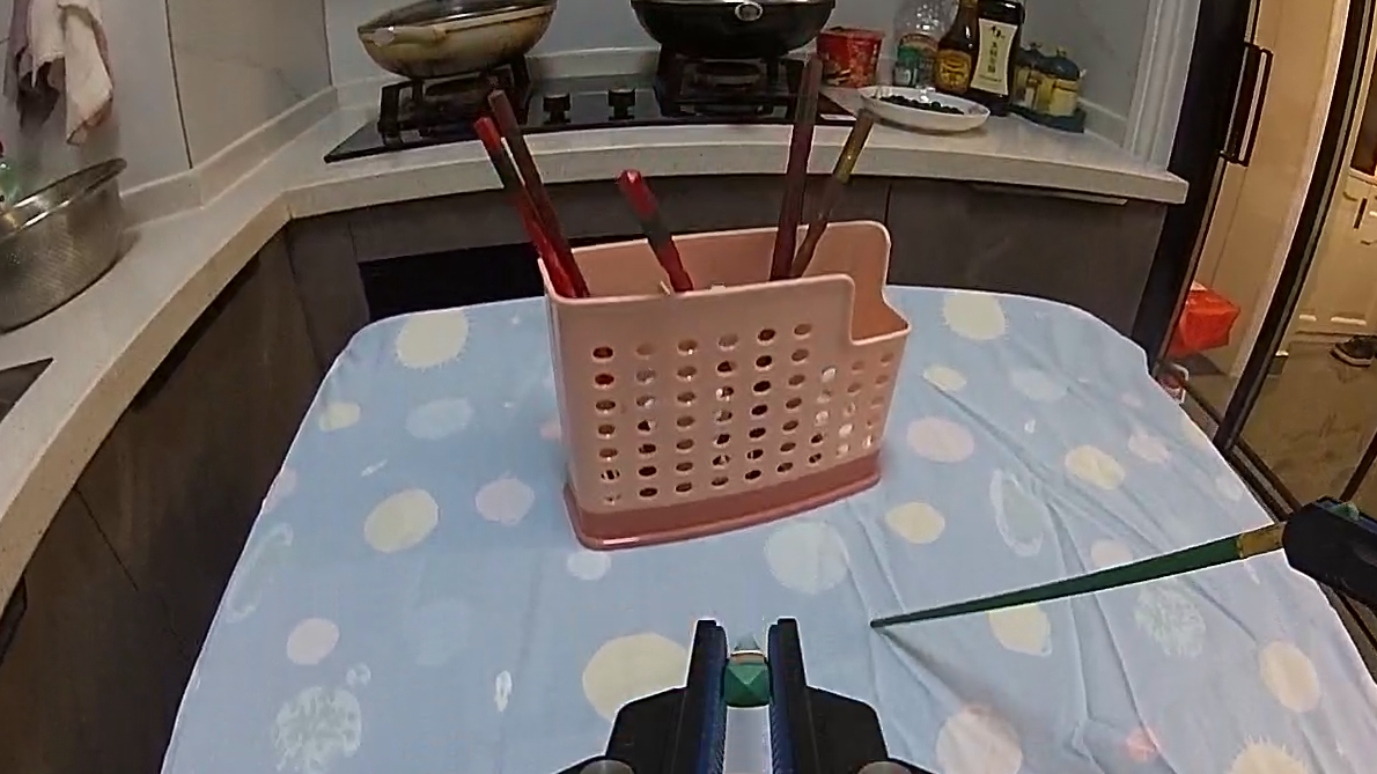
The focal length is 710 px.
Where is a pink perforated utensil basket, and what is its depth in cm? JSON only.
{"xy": [741, 400], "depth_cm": 34.5}
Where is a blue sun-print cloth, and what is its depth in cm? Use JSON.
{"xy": [419, 646], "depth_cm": 31.4}
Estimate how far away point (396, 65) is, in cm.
84.3
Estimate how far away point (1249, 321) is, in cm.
192.8
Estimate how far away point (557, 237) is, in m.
0.316
